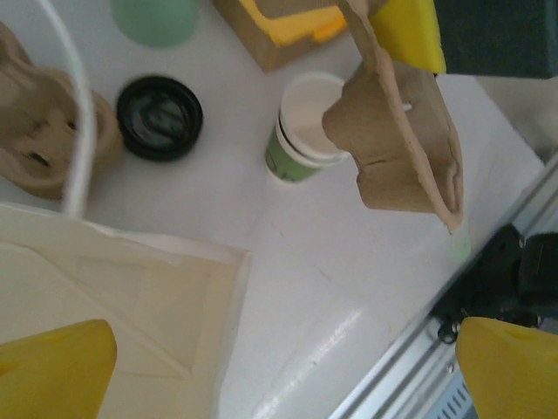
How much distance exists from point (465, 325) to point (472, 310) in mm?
426

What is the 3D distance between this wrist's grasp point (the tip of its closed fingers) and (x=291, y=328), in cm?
32.0

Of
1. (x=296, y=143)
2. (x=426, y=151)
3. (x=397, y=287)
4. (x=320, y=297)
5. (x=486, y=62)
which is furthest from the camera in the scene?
(x=397, y=287)

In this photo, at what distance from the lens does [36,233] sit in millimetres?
349

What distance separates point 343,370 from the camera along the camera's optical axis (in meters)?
0.40

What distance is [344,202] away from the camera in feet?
1.49

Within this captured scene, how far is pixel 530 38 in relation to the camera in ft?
0.36

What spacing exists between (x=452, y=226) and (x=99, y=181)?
35.6cm

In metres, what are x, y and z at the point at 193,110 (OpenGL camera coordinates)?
(-0.096, 0.111, -0.384)

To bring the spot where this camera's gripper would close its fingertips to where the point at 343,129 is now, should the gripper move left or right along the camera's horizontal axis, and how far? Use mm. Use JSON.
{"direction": "right", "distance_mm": 31}

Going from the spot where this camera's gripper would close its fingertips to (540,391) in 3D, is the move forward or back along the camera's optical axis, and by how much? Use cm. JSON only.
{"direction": "back", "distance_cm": 2.8}

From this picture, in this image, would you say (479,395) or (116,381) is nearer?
(479,395)

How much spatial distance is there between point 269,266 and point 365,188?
0.785 feet

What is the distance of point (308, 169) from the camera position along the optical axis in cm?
36.1

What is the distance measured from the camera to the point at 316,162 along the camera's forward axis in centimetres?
33.3

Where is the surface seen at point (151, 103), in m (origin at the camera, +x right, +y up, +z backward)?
(-0.143, 0.117, -0.380)

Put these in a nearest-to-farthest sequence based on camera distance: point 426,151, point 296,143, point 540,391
point 540,391 < point 426,151 < point 296,143

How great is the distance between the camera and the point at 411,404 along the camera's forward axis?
0.41 metres

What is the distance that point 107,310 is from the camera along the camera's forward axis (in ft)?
1.15

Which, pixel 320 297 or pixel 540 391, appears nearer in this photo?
pixel 540 391

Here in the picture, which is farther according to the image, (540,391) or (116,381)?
(116,381)

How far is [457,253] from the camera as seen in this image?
18.99 inches

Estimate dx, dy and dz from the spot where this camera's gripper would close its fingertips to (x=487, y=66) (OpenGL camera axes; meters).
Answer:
(0.072, 0.085, -0.026)

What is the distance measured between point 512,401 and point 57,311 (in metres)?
0.38

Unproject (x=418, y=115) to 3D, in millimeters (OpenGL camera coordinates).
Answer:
(87, 58, -213)

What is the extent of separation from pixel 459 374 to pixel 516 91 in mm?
492

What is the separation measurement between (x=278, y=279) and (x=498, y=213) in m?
0.36
